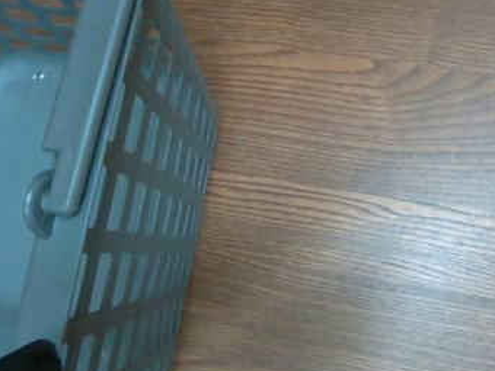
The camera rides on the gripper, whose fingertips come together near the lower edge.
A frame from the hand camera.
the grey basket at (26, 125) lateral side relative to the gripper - Left
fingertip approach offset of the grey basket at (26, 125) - 0.357 meters
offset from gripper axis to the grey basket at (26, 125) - Left by 0.260 meters; down by 0.059 meters
